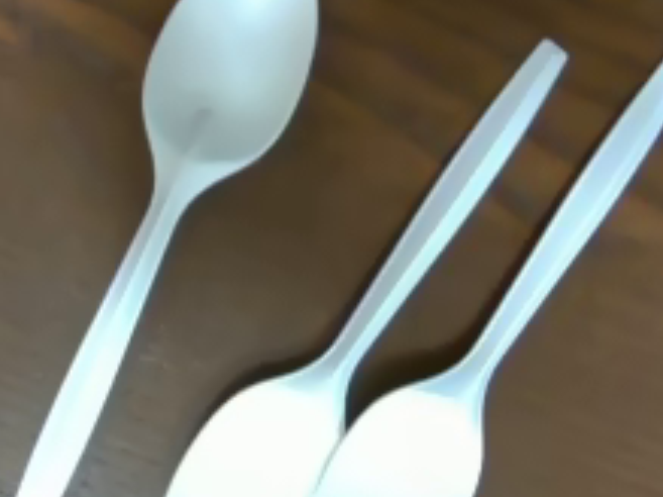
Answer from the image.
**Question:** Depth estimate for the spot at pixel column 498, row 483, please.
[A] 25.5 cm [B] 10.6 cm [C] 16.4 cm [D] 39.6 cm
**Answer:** [A] 25.5 cm

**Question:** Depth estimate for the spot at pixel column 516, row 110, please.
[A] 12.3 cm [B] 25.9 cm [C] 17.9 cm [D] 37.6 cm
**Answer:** [B] 25.9 cm

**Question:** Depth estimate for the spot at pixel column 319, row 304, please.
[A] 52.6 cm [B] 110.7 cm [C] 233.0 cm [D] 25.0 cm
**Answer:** [D] 25.0 cm

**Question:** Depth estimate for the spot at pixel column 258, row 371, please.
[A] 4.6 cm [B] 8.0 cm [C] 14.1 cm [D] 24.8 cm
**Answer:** [D] 24.8 cm

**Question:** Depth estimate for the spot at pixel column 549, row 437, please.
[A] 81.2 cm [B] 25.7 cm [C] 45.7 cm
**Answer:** [B] 25.7 cm

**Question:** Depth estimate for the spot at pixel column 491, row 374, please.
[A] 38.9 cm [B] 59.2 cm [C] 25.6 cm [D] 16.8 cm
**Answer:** [C] 25.6 cm

